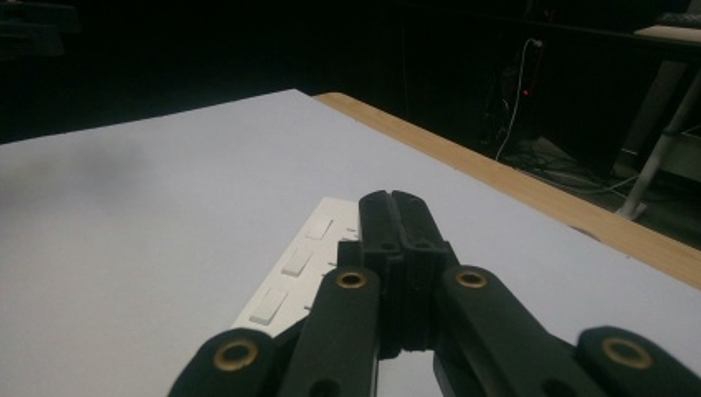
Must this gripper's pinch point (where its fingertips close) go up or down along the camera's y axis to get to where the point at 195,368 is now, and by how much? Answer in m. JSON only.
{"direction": "down", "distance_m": 0.019}

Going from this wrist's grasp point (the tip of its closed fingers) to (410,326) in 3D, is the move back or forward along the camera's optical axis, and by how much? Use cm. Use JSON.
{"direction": "back", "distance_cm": 3.4}

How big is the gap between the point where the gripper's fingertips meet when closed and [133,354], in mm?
217

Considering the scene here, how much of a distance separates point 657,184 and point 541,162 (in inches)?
20.39

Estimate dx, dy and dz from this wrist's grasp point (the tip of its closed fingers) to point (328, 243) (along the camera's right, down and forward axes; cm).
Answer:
(-2.7, 3.1, 18.6)

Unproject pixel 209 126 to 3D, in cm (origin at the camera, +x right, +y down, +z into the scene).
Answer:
(-21.9, -11.2, 55.8)

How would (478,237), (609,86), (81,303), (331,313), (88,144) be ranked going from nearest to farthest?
(331,313)
(81,303)
(478,237)
(88,144)
(609,86)

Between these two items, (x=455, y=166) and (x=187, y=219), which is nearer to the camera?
(x=187, y=219)

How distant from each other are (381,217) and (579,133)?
2153 mm

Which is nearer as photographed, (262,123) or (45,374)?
(45,374)

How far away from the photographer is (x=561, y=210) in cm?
42.0

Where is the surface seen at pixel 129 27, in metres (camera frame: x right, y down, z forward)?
(-0.391, -0.303, 0.633)

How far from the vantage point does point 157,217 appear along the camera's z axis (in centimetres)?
35.9

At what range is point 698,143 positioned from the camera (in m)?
1.319

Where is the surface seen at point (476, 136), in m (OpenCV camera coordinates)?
(0.671, -0.327, 1.899)

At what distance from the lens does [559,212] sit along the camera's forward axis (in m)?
0.417

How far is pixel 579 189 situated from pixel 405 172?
5.636ft

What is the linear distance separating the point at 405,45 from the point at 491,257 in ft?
4.896

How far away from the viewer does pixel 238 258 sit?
1.029 ft

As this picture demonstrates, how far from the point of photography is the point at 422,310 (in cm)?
7.8

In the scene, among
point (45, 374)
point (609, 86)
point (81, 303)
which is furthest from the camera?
point (609, 86)

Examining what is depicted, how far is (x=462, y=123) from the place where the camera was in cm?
183.7

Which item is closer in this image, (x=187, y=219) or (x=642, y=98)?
(x=187, y=219)

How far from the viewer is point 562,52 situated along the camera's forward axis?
1891 millimetres

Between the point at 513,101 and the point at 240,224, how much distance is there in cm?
203.6

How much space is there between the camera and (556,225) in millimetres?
367

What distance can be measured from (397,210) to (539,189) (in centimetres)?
43.4
